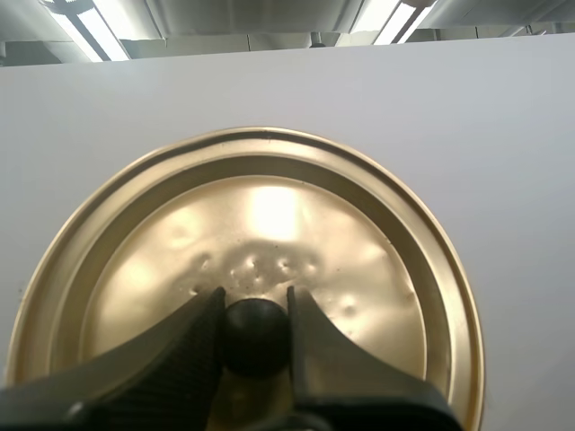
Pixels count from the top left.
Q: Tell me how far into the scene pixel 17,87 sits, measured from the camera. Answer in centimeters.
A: 36.3 cm
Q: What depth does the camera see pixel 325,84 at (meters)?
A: 0.399 m
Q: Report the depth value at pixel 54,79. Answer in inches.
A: 14.5 in
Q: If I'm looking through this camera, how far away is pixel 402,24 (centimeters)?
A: 105.0 cm
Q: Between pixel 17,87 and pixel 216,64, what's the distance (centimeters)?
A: 20.7 cm
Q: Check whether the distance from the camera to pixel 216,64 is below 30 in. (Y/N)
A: Y
